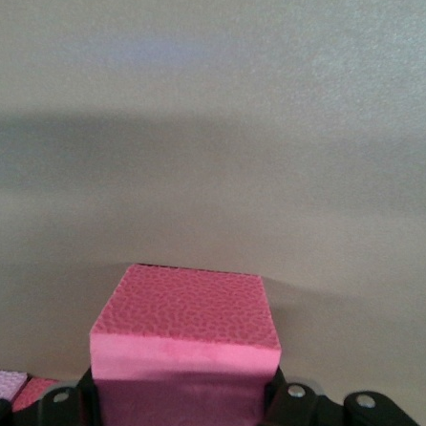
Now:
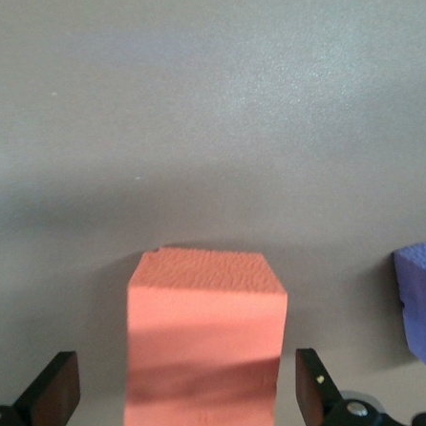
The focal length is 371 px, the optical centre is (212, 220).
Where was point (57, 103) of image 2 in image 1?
out of view
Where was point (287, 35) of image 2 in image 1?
out of view
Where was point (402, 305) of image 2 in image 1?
out of view
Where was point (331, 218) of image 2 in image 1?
out of view
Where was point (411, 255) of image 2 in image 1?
out of view
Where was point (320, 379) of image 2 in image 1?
on the gripper
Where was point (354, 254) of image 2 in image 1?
out of view
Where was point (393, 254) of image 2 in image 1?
out of view
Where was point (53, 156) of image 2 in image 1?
out of view
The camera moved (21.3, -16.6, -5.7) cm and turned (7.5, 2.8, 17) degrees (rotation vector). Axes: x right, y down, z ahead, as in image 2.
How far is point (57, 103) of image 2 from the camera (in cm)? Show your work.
Same point in image 1: out of view, so can't triangulate
Depth: about 17.5 cm
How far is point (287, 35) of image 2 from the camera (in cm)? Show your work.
Same point in image 1: out of view, so can't triangulate
Depth: about 17.3 cm
